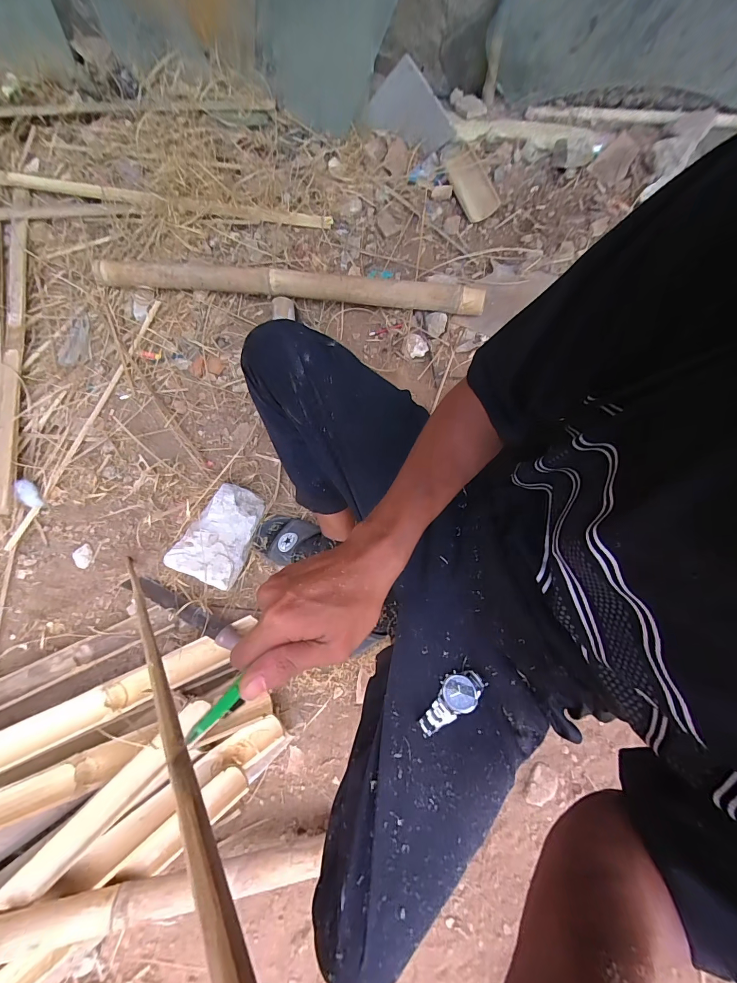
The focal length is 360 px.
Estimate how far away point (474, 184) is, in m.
0.90
